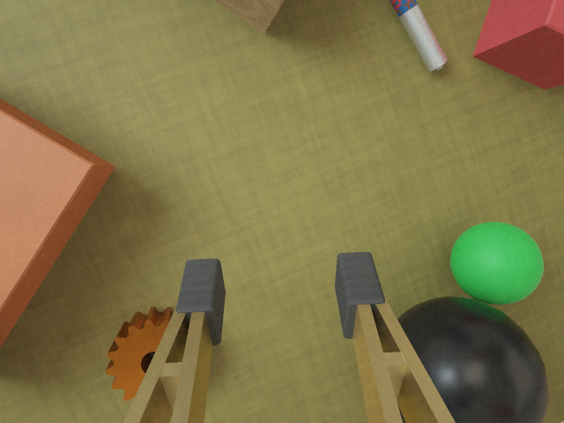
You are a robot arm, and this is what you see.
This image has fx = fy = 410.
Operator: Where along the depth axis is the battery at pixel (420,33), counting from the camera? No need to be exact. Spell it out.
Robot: Twenty-one centimetres
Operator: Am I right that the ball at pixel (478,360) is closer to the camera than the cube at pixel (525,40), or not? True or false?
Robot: True
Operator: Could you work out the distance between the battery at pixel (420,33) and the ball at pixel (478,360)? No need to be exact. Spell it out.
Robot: Sixteen centimetres
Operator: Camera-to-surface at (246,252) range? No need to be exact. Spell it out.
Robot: Twenty-one centimetres
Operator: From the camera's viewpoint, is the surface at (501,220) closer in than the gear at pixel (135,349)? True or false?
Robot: False
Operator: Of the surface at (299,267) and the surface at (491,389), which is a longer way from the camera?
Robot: The surface at (299,267)
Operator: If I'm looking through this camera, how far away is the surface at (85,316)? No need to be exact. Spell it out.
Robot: Nineteen centimetres
